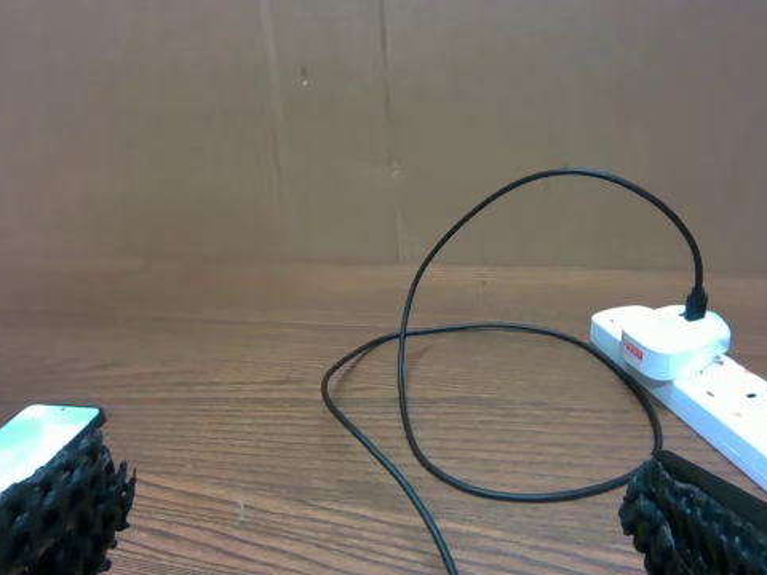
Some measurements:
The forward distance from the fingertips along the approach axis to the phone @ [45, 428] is 24.1 centimeters.
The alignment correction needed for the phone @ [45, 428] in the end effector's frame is 26.8 centimeters left and 19.5 centimeters down.
